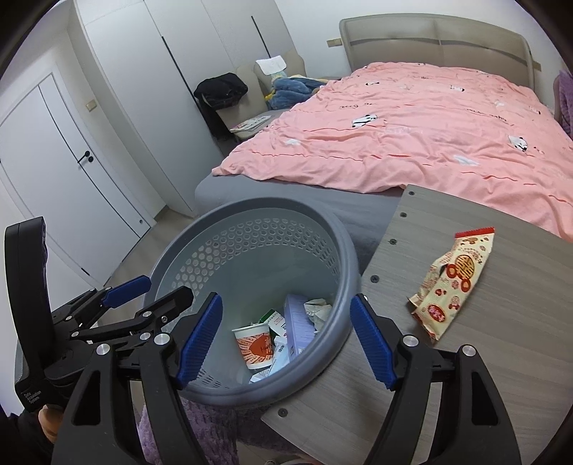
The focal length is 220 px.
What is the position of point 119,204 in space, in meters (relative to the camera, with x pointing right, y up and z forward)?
(-1.519, 0.317, 1.558)

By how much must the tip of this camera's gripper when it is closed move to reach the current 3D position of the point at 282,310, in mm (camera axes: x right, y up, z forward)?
(-10, -110, 310)

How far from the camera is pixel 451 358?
0.209ft

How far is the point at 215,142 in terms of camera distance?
1587 mm

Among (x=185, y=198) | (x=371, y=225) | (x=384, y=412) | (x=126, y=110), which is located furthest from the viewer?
(x=185, y=198)

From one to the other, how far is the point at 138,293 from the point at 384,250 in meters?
0.258

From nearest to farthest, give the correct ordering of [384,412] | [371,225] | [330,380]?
[384,412]
[330,380]
[371,225]

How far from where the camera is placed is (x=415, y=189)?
0.248 meters

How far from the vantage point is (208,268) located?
341 millimetres

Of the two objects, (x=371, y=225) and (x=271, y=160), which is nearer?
(x=371, y=225)

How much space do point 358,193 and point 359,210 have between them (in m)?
0.056

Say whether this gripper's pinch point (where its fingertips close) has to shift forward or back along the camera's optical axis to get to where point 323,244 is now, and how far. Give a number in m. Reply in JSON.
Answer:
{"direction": "forward", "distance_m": 0.137}

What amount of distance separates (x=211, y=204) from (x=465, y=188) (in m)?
0.776

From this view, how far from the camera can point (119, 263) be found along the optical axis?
65.82 inches

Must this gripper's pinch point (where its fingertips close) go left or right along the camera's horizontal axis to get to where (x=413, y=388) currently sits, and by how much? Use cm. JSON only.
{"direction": "right", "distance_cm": 4.0}

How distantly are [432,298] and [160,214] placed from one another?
2273mm

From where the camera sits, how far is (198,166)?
5.077ft

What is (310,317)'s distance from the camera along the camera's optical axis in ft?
1.165

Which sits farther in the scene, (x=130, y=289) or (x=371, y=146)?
(x=371, y=146)

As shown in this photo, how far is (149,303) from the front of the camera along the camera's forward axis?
0.771 ft

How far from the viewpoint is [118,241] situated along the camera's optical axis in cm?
162.9

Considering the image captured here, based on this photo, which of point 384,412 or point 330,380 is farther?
point 330,380

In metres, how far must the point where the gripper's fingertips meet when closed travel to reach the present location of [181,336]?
0.068

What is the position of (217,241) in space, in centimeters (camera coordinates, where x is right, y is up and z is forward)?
(-10.9, -0.4, 33.5)

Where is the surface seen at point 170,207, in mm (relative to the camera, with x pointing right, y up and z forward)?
(-1116, 310, 1888)

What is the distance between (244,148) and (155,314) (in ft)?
2.685

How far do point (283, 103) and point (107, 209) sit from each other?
1.728 m
